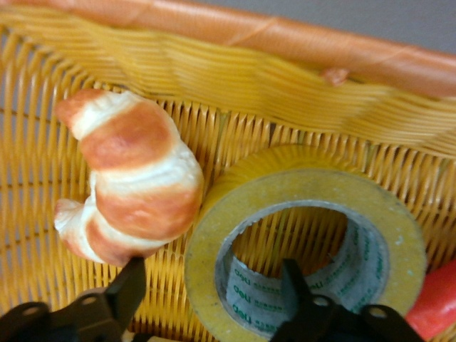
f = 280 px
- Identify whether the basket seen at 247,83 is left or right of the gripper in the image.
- That's right.
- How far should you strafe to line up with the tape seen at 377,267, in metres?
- Approximately 0.08 metres right.
